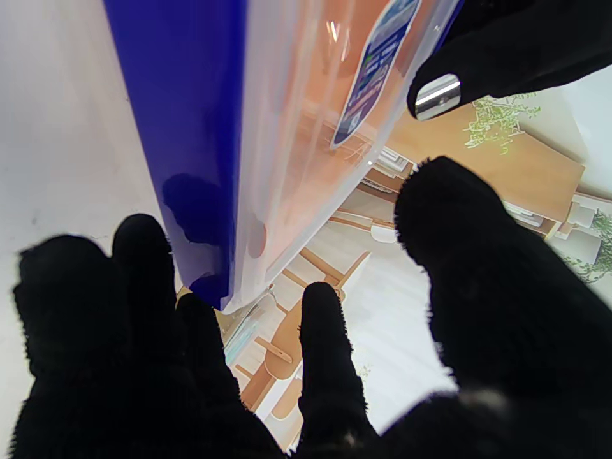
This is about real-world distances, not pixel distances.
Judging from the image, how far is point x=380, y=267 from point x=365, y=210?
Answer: 12.6 cm.
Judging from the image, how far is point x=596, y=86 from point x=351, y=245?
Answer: 58.5 cm.
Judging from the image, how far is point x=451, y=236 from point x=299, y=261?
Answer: 55.6 cm.
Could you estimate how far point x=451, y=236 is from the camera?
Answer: 6.9 cm.
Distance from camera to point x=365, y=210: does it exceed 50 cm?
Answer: Yep.
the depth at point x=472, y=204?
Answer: 7.1 cm.
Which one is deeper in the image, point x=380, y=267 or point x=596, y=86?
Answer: Point x=596, y=86.
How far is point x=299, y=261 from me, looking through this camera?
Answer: 62.0 cm.
